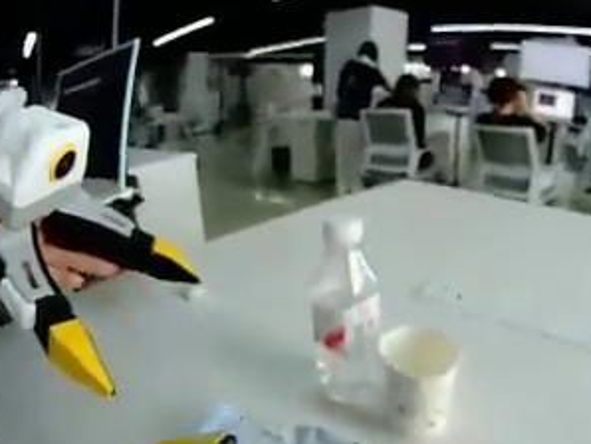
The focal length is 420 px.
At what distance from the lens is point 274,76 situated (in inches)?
212.22

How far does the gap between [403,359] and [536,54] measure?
11.246ft

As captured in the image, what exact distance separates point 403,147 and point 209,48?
3.556m

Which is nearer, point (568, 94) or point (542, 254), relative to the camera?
point (542, 254)

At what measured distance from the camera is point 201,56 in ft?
17.408

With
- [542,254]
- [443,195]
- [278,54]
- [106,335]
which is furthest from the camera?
[278,54]

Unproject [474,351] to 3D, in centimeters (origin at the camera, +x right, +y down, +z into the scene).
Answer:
(19.5, 14.6, 41.9)

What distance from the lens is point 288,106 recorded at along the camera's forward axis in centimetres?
543.3

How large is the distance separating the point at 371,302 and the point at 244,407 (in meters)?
0.168

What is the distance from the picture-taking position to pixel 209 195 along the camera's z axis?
458.2 cm

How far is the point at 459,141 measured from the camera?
140.69 inches

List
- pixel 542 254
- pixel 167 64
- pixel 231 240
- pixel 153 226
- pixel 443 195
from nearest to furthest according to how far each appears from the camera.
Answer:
pixel 542 254, pixel 231 240, pixel 443 195, pixel 153 226, pixel 167 64

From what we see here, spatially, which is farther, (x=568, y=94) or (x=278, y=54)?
(x=278, y=54)

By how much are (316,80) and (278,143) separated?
1.238 metres

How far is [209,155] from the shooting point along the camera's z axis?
5097 mm

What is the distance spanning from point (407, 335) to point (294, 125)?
15.008 ft

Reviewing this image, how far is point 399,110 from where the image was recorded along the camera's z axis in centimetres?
302.1

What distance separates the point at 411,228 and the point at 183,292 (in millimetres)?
465

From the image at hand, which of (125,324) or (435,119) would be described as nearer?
(125,324)

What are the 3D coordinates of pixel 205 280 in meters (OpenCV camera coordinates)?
(-0.152, 0.092, 0.678)

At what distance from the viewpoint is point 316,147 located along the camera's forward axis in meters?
4.498

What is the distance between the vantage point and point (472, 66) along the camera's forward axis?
3427mm

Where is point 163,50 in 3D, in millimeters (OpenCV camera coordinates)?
(-1882, -2235, 5090)
